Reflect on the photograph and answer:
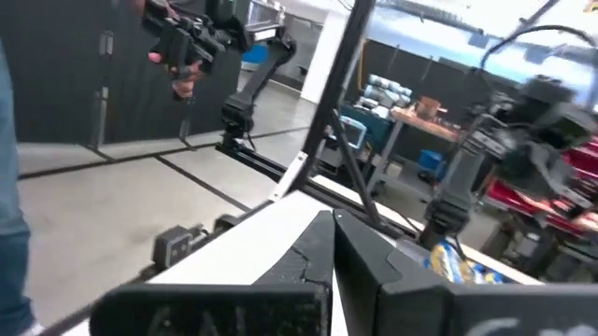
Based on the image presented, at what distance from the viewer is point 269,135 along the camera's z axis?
395.9 centimetres

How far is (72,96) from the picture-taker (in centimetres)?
202.1

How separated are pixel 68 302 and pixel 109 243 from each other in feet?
1.226

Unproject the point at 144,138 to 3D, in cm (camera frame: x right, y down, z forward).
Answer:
(-136.5, -27.2, 263.0)

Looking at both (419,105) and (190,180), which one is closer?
(190,180)

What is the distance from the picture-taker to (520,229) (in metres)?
2.443

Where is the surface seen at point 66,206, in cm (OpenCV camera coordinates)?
(-125.3, 19.9, 160.4)

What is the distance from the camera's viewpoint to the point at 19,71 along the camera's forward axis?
1.739 meters

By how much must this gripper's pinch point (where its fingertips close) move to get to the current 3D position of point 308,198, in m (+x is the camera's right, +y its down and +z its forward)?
(0.012, 0.056, 0.672)

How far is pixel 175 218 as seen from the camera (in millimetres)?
1815

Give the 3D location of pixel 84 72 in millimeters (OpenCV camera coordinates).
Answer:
(-1456, -658, 2017)

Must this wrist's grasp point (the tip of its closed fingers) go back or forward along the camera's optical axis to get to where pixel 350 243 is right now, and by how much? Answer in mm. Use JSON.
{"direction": "back", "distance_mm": 32}

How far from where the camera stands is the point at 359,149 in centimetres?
286.8

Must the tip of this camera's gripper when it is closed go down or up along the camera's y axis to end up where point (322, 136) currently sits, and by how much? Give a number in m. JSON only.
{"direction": "up", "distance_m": 0.101}

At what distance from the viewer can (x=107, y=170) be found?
2057mm

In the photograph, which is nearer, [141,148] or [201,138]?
[141,148]

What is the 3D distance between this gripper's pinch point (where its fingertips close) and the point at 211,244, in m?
0.428

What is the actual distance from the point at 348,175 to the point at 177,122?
1708 millimetres

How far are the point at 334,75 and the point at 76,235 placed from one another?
1476 millimetres

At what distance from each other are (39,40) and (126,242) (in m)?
1.319

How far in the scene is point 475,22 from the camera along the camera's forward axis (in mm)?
4118

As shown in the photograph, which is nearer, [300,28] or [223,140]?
[223,140]

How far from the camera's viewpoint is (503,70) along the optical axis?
4.004 metres

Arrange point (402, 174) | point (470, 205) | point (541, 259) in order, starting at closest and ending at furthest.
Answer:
point (470, 205)
point (541, 259)
point (402, 174)

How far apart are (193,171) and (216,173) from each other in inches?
7.35

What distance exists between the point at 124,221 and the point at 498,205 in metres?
3.746

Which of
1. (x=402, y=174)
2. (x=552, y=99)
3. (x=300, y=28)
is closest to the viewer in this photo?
(x=552, y=99)
